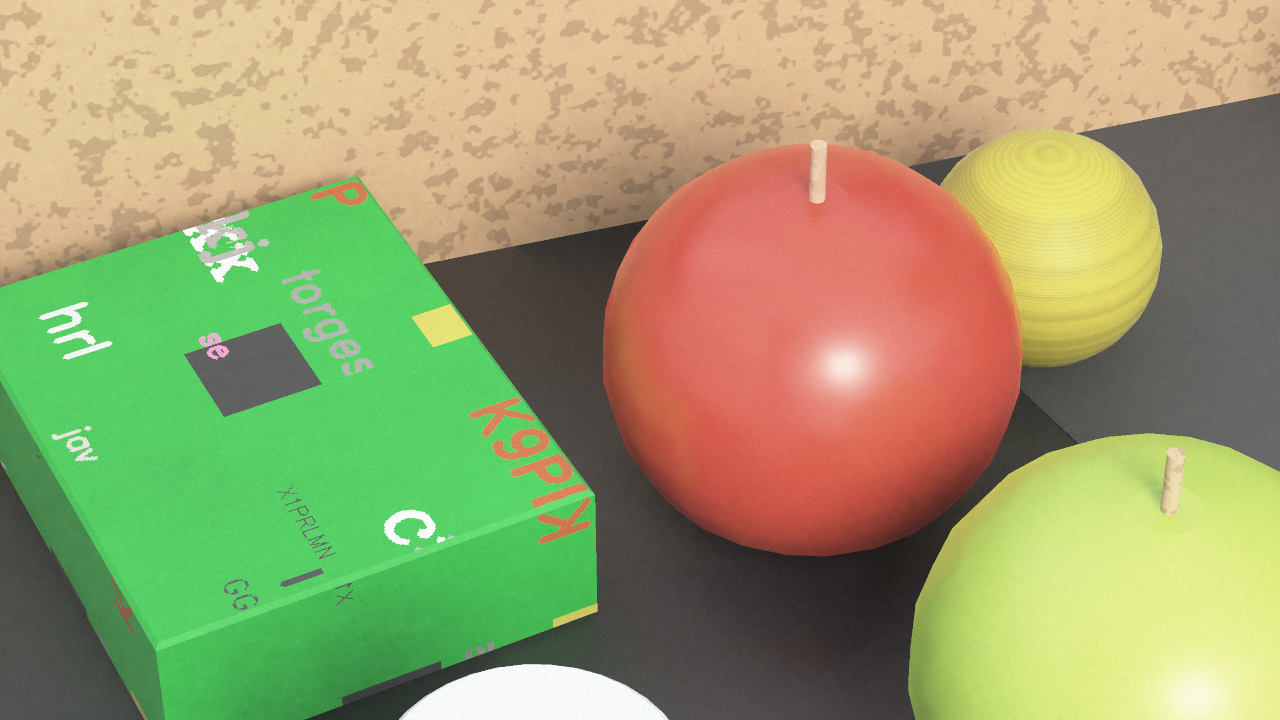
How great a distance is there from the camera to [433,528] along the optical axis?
524 millimetres

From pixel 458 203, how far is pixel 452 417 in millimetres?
74

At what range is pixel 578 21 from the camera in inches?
23.21

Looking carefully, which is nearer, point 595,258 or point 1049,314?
point 1049,314

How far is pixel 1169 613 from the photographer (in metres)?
0.463

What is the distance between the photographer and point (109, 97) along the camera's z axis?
571 mm

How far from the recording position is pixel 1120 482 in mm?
479

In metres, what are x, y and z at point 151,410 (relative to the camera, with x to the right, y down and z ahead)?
(-0.076, 0.008, 0.544)

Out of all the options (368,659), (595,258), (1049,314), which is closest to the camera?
(368,659)

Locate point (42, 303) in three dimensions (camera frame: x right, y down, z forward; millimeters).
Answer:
(-96, -9, 564)

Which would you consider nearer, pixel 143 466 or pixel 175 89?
pixel 143 466

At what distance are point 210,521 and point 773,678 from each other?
0.089 metres

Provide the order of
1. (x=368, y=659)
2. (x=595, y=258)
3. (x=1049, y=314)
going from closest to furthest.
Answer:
(x=368, y=659), (x=1049, y=314), (x=595, y=258)

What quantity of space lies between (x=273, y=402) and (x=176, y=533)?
0.032 m

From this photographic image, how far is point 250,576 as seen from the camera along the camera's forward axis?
1.694 ft

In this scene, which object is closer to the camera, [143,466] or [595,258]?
[143,466]

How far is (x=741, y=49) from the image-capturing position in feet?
1.982

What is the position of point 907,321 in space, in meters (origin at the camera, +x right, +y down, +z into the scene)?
(0.040, -0.006, 0.519)

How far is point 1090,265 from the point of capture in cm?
56.4

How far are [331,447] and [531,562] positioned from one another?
0.036m

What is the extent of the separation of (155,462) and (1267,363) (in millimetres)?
189

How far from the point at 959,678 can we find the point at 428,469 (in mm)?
99

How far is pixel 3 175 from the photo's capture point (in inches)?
22.61
